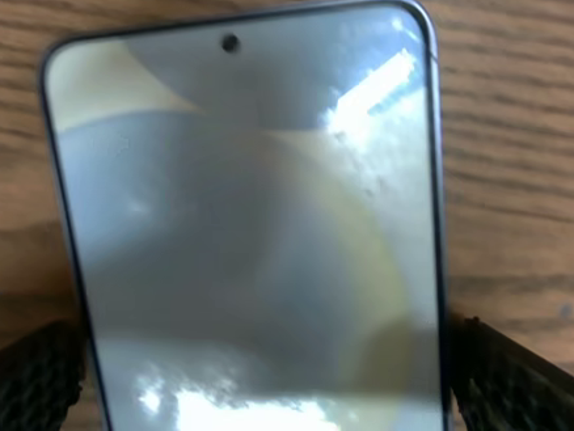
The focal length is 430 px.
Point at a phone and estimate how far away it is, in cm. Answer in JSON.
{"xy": [244, 125], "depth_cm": 8.7}
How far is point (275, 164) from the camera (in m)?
0.088
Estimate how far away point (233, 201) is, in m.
0.089
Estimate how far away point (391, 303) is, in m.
0.093
